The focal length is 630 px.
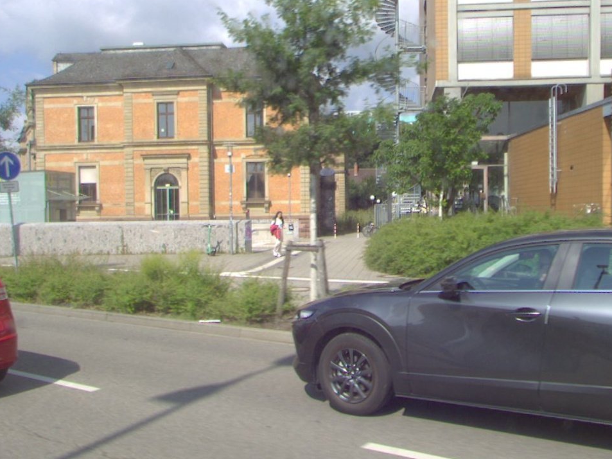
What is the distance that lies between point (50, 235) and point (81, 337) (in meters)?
20.3

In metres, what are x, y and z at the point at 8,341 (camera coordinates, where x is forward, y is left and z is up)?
(5.90, 2.72, -0.99)

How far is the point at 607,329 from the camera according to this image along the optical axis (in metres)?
4.11

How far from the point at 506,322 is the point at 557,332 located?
362mm

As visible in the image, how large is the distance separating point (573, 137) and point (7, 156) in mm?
19375

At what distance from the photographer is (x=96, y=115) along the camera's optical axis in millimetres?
45999

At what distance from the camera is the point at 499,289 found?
4740mm

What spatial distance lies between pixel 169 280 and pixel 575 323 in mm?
7745

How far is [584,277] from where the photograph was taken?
14.2ft

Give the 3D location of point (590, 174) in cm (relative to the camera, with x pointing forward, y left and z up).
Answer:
(2207, -1014, 186)

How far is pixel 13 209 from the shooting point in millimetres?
37409

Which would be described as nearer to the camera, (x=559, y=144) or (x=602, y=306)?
(x=602, y=306)

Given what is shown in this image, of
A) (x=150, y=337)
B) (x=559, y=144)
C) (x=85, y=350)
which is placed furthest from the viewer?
(x=559, y=144)

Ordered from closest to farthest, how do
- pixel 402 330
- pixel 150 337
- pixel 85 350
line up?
1. pixel 402 330
2. pixel 85 350
3. pixel 150 337

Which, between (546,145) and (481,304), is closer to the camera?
(481,304)

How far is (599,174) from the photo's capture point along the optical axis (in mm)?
21376

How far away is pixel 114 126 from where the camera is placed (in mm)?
45828

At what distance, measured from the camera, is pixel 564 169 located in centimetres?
2453

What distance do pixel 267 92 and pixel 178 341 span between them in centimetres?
363

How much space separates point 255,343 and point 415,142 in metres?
20.4

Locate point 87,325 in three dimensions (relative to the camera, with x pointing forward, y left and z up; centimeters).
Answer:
(1018, 346, -148)

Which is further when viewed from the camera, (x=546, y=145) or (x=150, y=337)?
(x=546, y=145)

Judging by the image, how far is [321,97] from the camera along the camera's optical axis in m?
9.11
